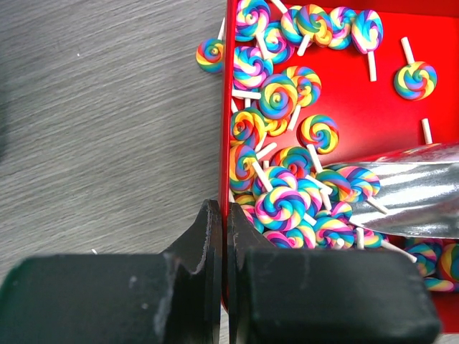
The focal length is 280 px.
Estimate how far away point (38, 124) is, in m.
0.202
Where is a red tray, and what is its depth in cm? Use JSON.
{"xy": [378, 122], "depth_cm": 18.2}
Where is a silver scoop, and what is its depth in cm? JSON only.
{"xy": [418, 177], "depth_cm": 15.3}
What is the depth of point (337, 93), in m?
0.182
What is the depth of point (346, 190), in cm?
15.7
